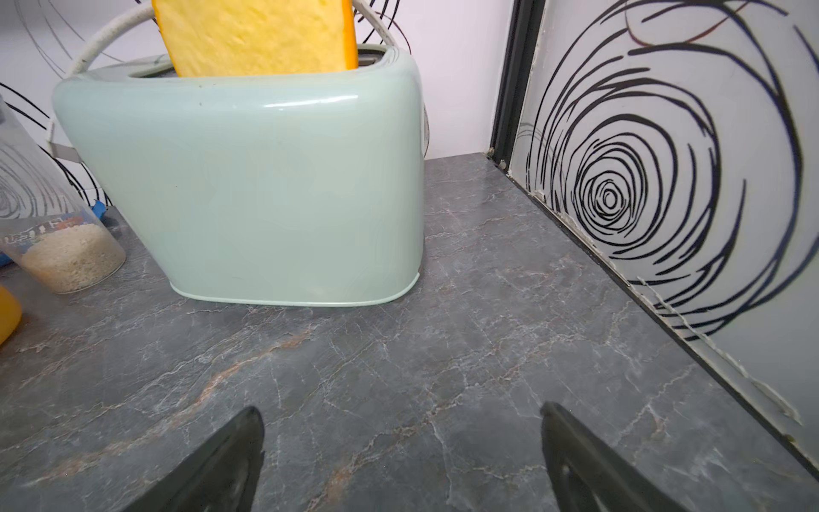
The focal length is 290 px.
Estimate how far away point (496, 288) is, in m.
0.26
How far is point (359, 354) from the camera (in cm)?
21.9
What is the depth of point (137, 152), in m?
0.17
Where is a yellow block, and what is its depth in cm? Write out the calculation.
Pixel: (226, 38)
Edges: (163, 38), (355, 38)
Size in pixels = 355 − 163 = 192 px
Physical size ≈ 10.8 cm
Distance = focal length × physical size ÷ size in pixels = 290 × 10.8 ÷ 192 = 16.3 cm
